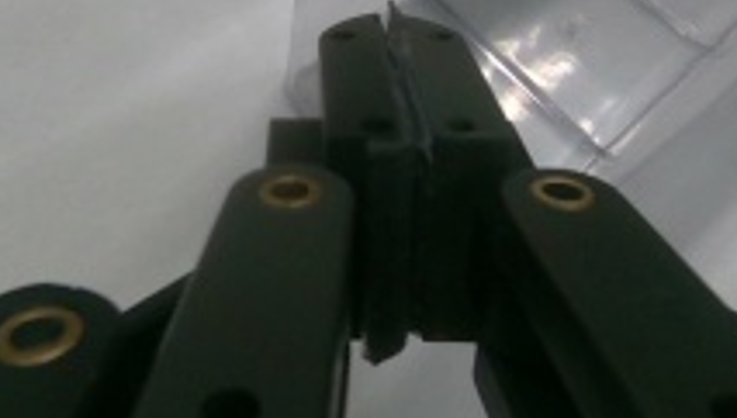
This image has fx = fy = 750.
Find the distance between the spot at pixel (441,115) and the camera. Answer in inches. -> 3.5 in
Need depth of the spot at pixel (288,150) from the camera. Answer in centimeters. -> 9.5 cm
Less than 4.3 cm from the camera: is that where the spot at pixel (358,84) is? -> no
